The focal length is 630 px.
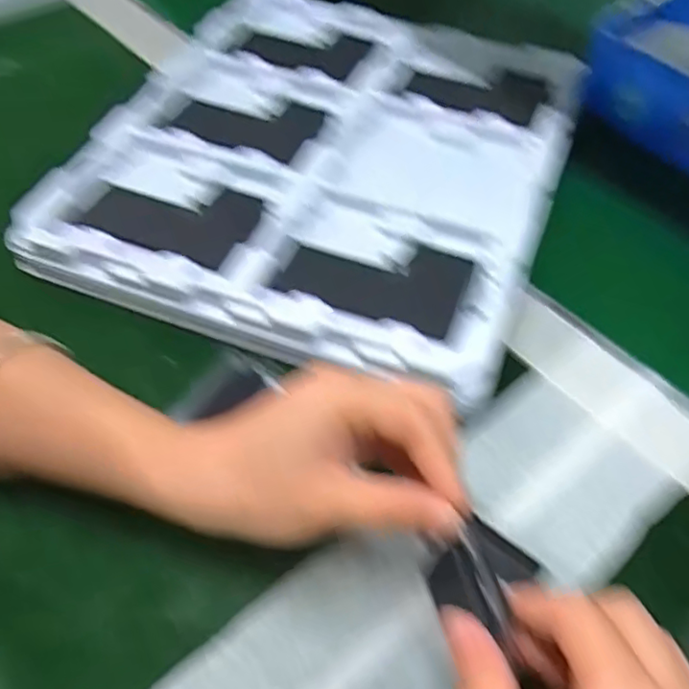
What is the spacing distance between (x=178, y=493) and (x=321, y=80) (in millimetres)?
336

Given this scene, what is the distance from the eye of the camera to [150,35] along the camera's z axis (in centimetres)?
64.6

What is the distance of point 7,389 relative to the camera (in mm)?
271

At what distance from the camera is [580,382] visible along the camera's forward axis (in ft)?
1.131

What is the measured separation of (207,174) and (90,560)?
0.812ft

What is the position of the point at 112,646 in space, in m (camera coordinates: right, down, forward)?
(-0.097, 0.127, 0.261)

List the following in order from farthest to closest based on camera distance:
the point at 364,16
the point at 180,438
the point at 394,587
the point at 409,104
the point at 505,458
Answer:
the point at 364,16
the point at 409,104
the point at 505,458
the point at 394,587
the point at 180,438

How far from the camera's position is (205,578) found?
282mm

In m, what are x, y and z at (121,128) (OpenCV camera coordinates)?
(-0.147, -0.142, 0.421)

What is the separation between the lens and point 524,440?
32.6cm

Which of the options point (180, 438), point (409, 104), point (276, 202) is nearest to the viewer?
point (180, 438)

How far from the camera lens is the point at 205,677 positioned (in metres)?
0.254

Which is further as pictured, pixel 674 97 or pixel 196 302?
pixel 674 97

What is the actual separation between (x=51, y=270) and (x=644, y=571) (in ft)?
1.164

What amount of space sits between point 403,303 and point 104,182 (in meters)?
0.203

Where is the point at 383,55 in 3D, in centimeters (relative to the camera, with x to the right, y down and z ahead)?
(3.1, -22.8, 50.6)

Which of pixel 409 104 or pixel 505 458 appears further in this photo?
pixel 409 104

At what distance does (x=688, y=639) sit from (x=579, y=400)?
0.123 meters

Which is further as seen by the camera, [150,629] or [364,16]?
[364,16]

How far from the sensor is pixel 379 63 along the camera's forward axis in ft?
1.657

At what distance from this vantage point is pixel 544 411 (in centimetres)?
33.5

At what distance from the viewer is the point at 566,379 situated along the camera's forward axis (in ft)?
1.129

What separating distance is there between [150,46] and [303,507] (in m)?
0.599
